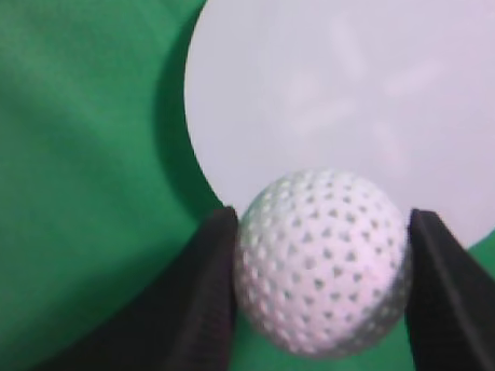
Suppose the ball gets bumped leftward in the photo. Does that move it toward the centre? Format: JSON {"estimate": "yes"}
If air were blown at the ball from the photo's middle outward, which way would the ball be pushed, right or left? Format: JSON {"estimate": "right"}
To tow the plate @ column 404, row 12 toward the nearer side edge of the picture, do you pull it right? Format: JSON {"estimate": "yes"}
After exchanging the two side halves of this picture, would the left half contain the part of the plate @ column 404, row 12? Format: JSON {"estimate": "yes"}
